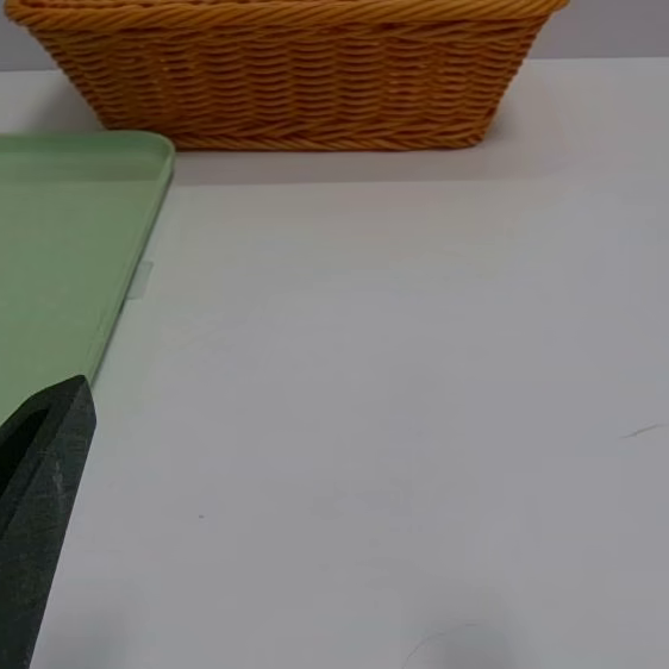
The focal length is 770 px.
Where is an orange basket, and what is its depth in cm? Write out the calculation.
Pixel: (214, 73)
Edges: (67, 74), (514, 74)
Span in pixels = 514 - 67 = 447 px
Physical span ≈ 24.1 cm
Depth = focal length · physical span / span in pixels = 770 · 24.1 / 447 = 41.5 cm
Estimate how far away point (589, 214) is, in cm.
38.5
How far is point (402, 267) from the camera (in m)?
0.354
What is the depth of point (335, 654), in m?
0.209
